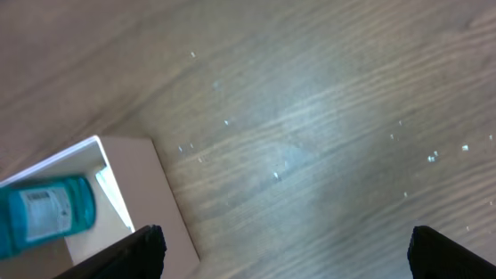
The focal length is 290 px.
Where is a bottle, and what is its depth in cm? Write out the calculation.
Position in the image: (48, 207)
Opposite edges: (36, 181), (49, 240)
Apparent size = √((49 - 36)² + (240 - 181)²) = 60 px
Real size ≈ 7.5 cm
Depth = focal length × real size / apparent size = 290 × 7.5 / 60 = 36.2 cm
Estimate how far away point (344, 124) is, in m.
0.375
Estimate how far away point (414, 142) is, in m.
0.361
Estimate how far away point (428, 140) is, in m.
0.358
